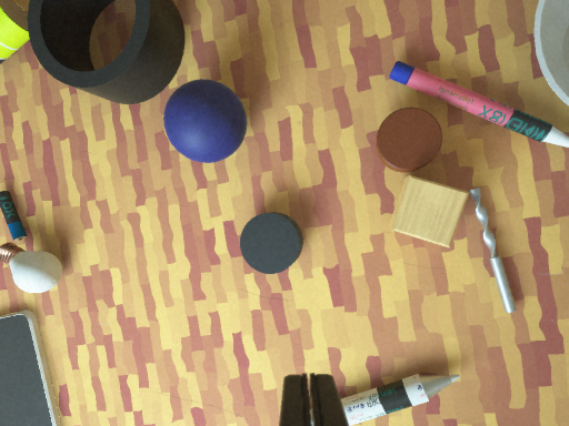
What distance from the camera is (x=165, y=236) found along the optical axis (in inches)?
11.91

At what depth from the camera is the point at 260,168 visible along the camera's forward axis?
0.28 meters

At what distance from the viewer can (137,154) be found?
1.000 feet

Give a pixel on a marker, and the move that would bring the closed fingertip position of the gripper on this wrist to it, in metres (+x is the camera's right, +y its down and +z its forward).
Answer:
(393, 396), offset (0.067, 0.071, 0.134)

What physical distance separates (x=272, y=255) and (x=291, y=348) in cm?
7.6

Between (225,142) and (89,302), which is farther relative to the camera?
(89,302)

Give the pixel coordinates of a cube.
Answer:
[428,210]

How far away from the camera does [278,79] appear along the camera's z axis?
0.908 ft

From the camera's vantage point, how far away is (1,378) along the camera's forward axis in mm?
334

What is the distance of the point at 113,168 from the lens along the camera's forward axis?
0.31 meters

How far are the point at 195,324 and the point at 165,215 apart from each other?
0.09m

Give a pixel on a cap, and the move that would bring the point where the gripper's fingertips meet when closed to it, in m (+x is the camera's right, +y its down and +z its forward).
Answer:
(271, 242), offset (-0.017, -0.032, 0.148)

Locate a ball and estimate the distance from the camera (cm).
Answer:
[205, 121], 23.3 cm

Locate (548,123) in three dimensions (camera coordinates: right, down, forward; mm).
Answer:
(164, -55, 231)

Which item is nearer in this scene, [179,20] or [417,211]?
[417,211]

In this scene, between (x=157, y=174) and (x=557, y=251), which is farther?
(x=157, y=174)

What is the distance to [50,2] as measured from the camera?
0.27 metres

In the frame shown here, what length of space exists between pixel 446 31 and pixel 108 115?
26.5 centimetres

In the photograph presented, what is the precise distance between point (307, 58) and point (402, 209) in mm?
132

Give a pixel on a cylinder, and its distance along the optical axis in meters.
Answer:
[408, 140], 0.237 meters

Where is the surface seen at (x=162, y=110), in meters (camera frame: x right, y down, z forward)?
(-0.097, -0.082, 0.298)

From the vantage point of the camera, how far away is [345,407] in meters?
0.26
